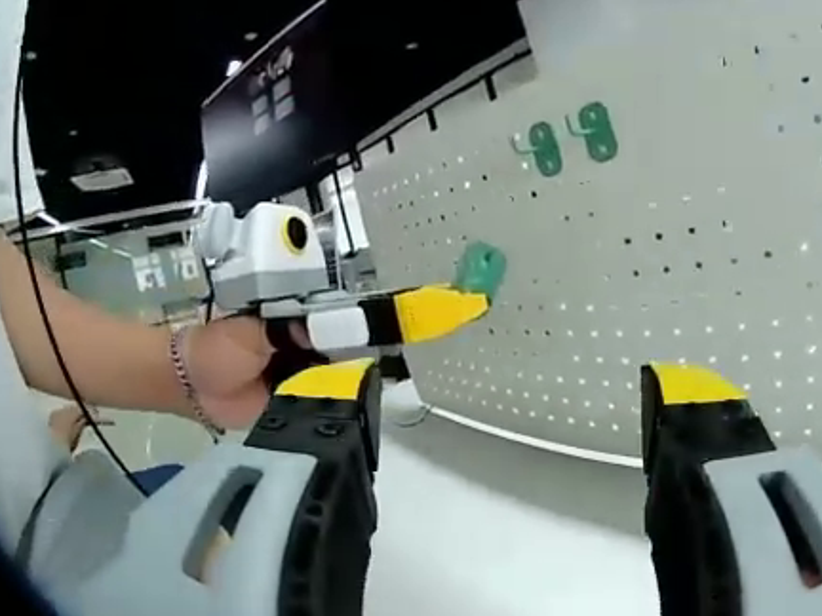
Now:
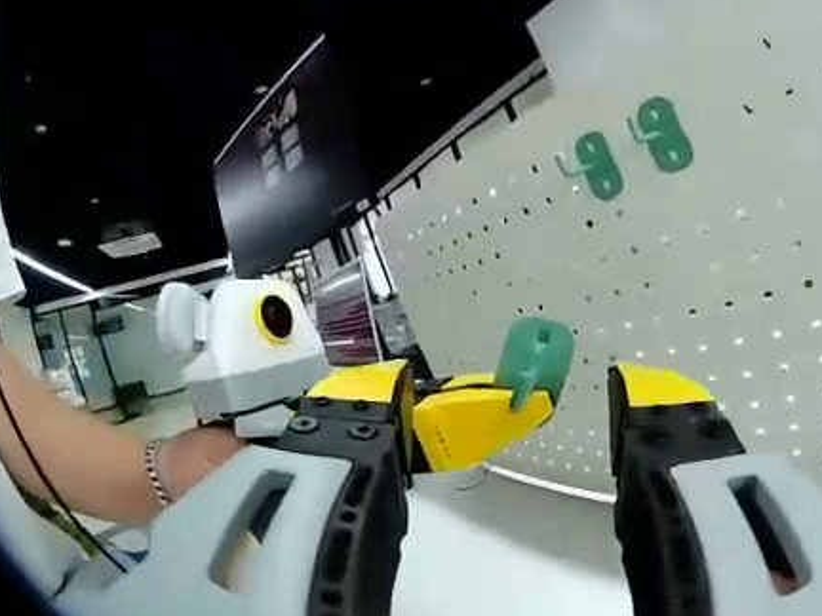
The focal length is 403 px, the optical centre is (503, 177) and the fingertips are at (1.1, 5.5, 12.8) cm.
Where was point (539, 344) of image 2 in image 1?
[484, 262]
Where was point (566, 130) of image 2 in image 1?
[525, 116]
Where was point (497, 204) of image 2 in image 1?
[462, 170]
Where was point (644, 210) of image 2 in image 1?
[577, 187]
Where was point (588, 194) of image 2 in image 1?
[535, 170]
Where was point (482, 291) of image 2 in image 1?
[442, 243]
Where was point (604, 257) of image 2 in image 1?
[543, 222]
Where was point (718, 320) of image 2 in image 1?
[627, 285]
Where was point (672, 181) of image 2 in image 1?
[600, 168]
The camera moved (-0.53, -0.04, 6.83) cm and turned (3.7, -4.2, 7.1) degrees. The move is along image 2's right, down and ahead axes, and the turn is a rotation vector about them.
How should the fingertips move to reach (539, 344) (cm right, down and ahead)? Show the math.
In image 1: (484, 262)
Lens distortion: too large to triangulate
Depth: about 12.8 cm
Right of the camera: about 1.2 cm
Down from the camera: about 5.7 cm
Offset = (right, down, depth) - fingertips = (1.2, 5.7, 12.8) - (1.1, 5.5, 12.8) = (0.1, 0.2, 0.0) cm
Between the fingers? yes
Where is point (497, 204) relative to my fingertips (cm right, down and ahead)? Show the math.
In image 1: (462, 170)
Lens distortion: small
Corrected for the turn = (462, 170) rotated by (-3.7, 4.2, -7.1) degrees = (493, 199)
Shift in y = 199 - 204 = -5 px, too small to triangulate
Depth: about 33.1 cm
Right of the camera = (x - centre x) * depth / focal length = (497 - 503) * 33.1 / 403 = -0.5 cm
Down from the camera = (y - centre y) * depth / focal length = (204 - 177) * 33.1 / 403 = 2.2 cm
Offset = (right, down, depth) - fingertips = (-0.5, 2.2, 33.1) - (1.1, 5.5, 12.8) = (-1.6, -3.3, 20.3) cm
Between the fingers? no
